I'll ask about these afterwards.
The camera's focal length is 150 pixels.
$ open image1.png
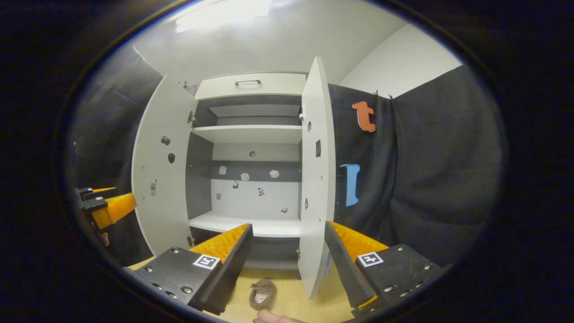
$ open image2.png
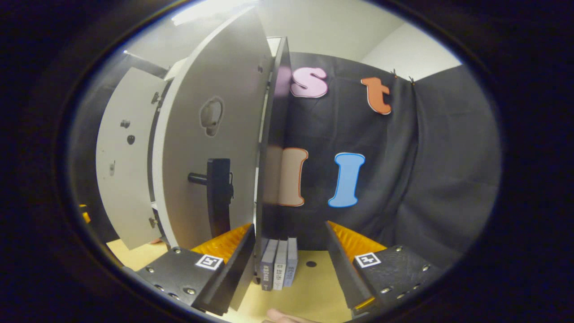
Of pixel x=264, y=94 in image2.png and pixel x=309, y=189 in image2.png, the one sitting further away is pixel x=309, y=189 in image2.png.
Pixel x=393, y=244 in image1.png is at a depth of 69.7cm.
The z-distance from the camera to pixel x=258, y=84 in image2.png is 26.0cm.
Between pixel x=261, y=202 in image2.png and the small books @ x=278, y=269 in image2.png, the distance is 28.2cm.
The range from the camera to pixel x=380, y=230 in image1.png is 87.6cm.
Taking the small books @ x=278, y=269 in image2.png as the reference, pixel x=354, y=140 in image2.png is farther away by 30.7cm.
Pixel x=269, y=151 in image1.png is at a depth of 77.3cm.
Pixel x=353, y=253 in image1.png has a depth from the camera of 8.5cm.
